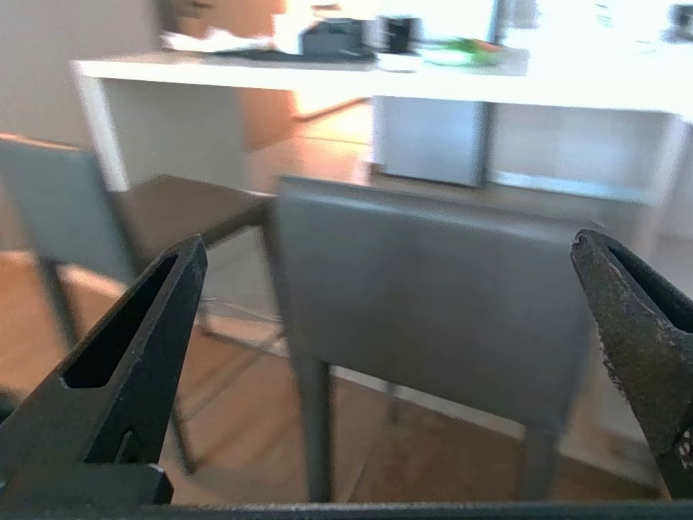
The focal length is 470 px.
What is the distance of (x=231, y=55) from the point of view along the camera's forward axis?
4.207 feet

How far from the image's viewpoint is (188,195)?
1157 mm

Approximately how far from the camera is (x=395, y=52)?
44.10 inches

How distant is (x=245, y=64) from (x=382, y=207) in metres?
0.818

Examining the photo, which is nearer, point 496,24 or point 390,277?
point 390,277

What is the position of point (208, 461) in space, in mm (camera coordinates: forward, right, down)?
(1160, -340, 500)

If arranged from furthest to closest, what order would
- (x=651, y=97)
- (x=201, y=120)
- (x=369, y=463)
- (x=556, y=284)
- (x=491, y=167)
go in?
(x=491, y=167), (x=201, y=120), (x=369, y=463), (x=651, y=97), (x=556, y=284)

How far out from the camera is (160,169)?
165.5 centimetres

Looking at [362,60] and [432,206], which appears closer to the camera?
[432,206]

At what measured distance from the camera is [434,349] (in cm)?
54.3

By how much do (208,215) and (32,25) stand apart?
1.861 m

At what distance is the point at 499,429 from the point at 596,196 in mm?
1791

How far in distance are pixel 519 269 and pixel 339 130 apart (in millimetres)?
3808

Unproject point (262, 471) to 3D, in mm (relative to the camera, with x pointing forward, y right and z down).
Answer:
(1123, -201, 511)

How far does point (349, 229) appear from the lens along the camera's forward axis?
0.524 m

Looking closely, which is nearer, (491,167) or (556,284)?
(556,284)

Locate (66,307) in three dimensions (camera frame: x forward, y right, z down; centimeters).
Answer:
(112.2, -66.7, 11.3)

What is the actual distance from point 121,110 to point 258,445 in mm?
1101

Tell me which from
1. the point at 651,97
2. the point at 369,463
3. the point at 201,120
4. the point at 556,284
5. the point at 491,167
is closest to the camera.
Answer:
the point at 556,284

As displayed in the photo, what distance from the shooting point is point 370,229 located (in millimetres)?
511

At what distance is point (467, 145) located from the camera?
262.3cm

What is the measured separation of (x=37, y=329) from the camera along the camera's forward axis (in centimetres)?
166.8

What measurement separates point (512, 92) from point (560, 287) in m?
0.491
